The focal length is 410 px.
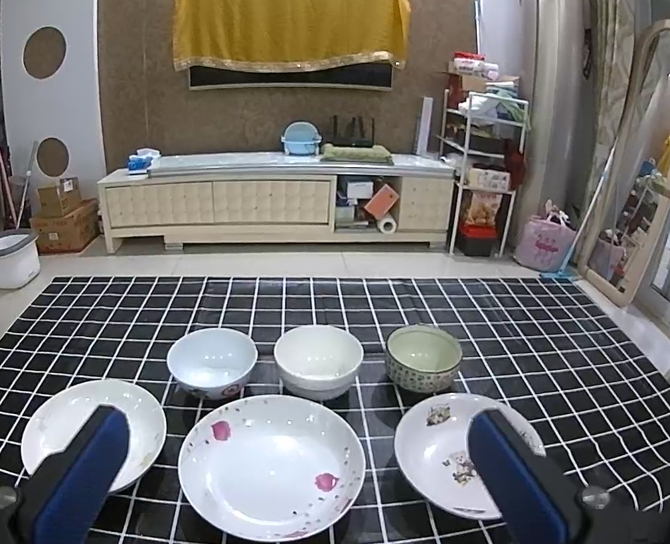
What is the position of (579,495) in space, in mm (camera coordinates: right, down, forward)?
(58, 49, 70)

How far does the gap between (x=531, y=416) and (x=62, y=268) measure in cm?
199.5

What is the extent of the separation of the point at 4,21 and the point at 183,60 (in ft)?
4.24

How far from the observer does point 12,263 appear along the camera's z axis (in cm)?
140.3

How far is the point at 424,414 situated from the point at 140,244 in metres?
1.87

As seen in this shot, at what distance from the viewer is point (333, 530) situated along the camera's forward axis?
0.33m

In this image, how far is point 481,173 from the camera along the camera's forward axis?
183.9 centimetres

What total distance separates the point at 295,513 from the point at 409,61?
2.12 metres

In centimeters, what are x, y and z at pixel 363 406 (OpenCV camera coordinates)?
(3.8, 16.7, 48.9)

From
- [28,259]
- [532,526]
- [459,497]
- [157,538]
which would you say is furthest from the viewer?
[28,259]

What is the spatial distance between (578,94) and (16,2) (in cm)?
316.7

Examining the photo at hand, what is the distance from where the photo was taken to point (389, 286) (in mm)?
778

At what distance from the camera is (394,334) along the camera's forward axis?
1.760 feet

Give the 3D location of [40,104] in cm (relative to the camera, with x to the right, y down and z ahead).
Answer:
(-164.9, -100.1, 173.4)

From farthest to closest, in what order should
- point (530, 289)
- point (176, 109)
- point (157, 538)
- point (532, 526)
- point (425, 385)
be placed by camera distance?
point (176, 109), point (530, 289), point (425, 385), point (157, 538), point (532, 526)

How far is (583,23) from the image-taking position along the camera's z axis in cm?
154.0

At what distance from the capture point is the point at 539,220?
1.87 meters

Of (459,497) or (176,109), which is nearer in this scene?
(459,497)

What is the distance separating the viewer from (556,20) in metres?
1.50

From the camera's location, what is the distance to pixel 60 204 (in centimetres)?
171.5

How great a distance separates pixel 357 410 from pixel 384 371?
3.47 inches

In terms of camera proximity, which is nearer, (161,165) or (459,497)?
(459,497)
